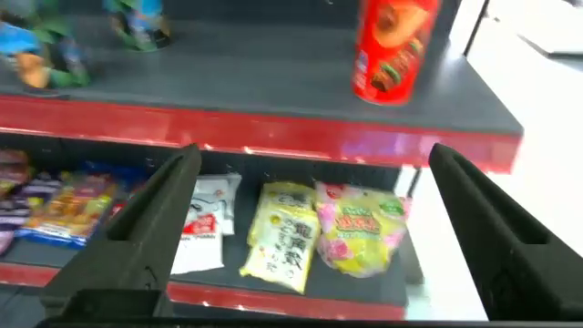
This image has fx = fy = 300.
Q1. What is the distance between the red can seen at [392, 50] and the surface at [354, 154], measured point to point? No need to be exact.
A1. Approx. 103 millimeters.

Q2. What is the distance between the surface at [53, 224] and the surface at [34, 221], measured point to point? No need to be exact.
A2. Approx. 48 millimeters.

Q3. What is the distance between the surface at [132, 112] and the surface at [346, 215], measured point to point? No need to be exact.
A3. Approx. 398 millimeters.

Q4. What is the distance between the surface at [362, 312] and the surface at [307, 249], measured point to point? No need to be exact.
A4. Approx. 165 millimeters.

